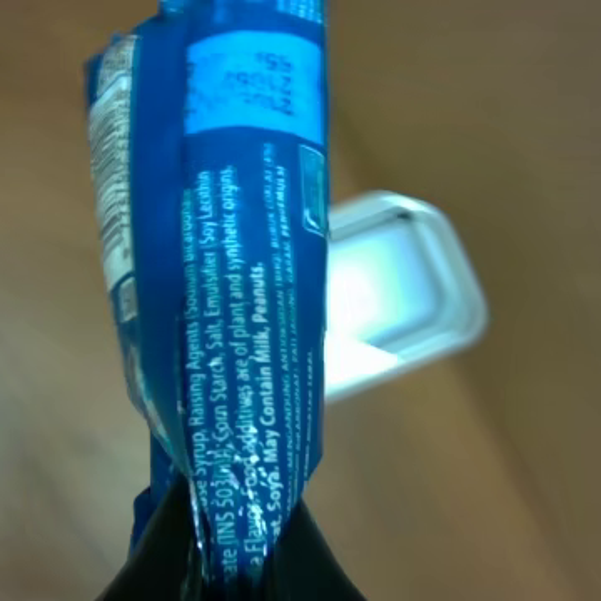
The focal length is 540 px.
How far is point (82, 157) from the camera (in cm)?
33.9
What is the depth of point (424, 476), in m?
0.369
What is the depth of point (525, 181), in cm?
31.6
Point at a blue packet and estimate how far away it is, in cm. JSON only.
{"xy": [206, 85], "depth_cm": 8.1}
